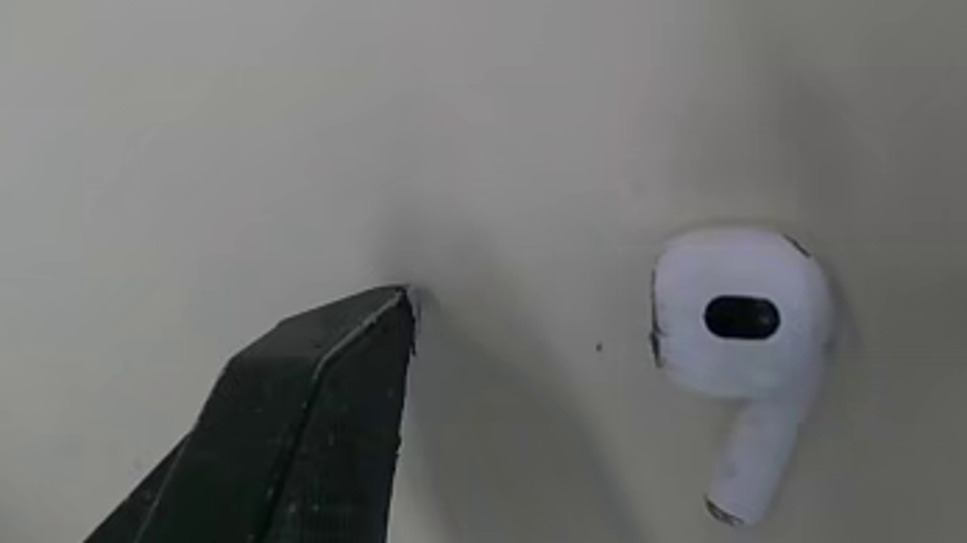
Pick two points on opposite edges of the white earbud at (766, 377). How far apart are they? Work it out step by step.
Actual span ~ 1.4 cm
Endpoints: (670, 377), (820, 377)
Span in the image = 820 - 670 = 150 px
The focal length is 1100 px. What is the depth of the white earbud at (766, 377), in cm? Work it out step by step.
Depth = focal length * actual span / span in the image = 1100 * 1.4 / 150 = 10.3 cm
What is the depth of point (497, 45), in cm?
9.7
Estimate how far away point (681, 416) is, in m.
0.109
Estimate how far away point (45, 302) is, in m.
0.108
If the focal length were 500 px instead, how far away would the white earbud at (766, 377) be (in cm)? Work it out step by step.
Depth = focal length * actual span / span in the image = 500 * 1.4 / 150 = 4.7 cm
